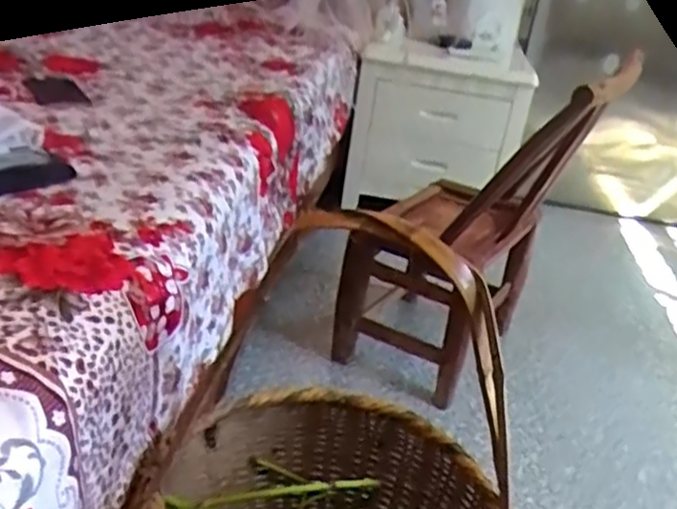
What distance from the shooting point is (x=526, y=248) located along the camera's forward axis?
1.429 m

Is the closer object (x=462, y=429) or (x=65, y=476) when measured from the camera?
(x=65, y=476)

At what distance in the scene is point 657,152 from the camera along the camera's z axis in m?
2.204

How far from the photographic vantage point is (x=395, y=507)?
884 millimetres

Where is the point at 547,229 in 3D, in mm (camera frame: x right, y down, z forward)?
(674, -82, 2244)

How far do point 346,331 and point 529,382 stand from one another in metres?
0.378

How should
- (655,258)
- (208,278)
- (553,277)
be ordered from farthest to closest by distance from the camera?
(655,258) → (553,277) → (208,278)

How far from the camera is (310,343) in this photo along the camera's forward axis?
5.122 ft

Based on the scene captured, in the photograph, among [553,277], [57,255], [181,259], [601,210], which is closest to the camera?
[57,255]

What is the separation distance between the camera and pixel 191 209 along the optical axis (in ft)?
2.731

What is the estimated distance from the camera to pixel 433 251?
54.0cm

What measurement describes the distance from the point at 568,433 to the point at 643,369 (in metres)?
0.369

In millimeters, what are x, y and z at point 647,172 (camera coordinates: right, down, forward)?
(1012, -267, 2276)

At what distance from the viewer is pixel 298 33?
1.930 meters

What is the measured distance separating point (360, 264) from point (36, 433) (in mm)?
849

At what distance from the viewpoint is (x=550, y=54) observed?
7.083 feet

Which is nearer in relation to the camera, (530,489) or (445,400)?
(530,489)

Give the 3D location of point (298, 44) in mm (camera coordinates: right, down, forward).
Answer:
(-112, -593, 1966)

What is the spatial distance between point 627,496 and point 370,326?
0.543 metres

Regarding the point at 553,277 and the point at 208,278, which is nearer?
the point at 208,278

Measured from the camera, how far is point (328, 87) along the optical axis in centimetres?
171.1

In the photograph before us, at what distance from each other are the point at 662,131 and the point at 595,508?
4.648ft

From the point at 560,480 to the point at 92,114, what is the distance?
977 mm
